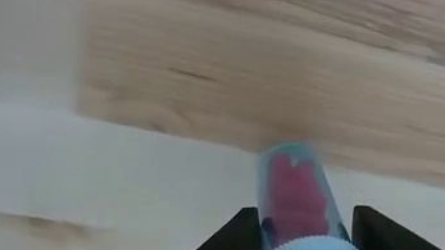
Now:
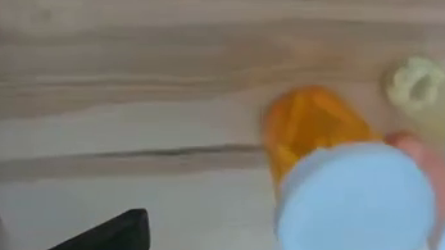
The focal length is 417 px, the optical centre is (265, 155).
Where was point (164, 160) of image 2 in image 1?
out of view
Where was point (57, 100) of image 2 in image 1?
out of view
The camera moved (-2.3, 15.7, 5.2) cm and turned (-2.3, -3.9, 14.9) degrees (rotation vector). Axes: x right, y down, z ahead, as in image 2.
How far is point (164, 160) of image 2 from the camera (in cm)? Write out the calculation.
In image 1: out of view, so can't triangulate
Depth by eye ≈ 17.2 cm
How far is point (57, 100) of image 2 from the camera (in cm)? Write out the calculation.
In image 1: out of view, so can't triangulate
Depth by eye ≈ 15.4 cm
